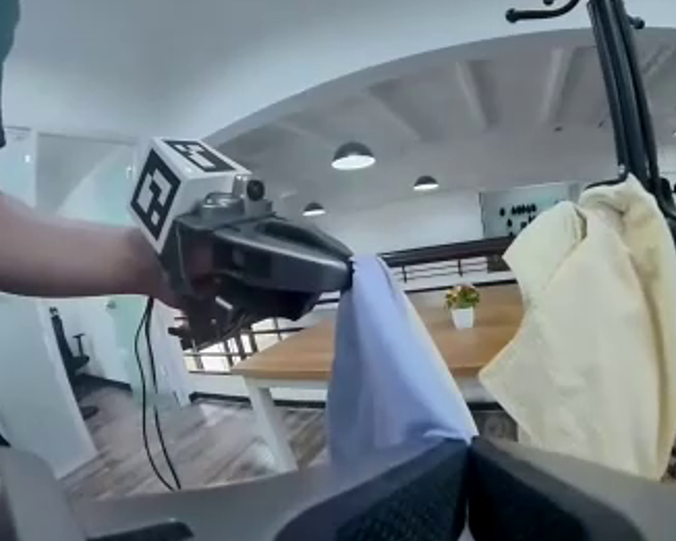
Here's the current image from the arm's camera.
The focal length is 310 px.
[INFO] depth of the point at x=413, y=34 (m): 1.59
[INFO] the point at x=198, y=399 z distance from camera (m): 2.92
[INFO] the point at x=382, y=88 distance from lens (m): 4.51
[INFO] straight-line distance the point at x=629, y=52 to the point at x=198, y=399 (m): 3.48
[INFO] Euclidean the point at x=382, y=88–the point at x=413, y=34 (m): 3.24
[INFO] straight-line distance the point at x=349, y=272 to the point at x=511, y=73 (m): 5.37
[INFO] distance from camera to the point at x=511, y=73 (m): 3.88
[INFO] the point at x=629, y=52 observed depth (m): 0.23
